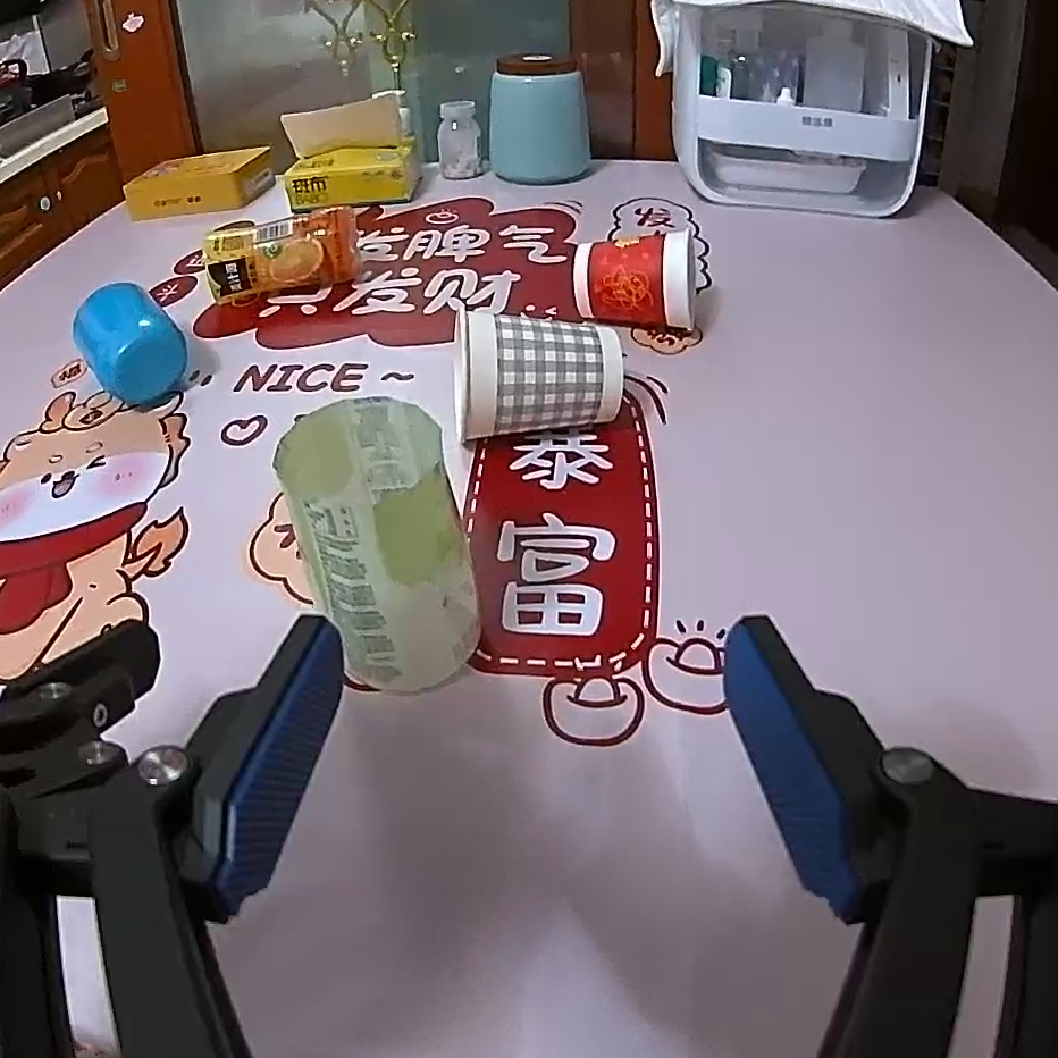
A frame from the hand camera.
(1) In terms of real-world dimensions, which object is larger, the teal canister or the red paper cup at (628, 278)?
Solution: the teal canister
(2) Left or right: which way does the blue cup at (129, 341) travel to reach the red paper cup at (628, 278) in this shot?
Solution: right
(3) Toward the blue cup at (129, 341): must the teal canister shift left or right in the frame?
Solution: left
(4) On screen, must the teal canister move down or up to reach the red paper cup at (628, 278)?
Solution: down
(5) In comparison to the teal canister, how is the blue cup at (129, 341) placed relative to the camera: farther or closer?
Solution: closer
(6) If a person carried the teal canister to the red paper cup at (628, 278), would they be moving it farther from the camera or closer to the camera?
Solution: closer
